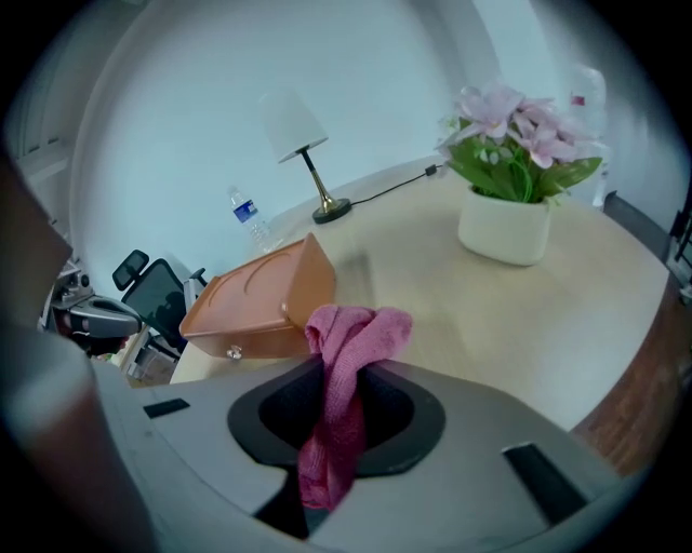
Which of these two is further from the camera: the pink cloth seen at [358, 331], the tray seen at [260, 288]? It would be the tray.
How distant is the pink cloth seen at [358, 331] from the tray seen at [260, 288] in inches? 5.8 inches or so.
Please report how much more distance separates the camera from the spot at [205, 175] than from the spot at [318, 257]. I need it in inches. Looks like 19.2 inches.
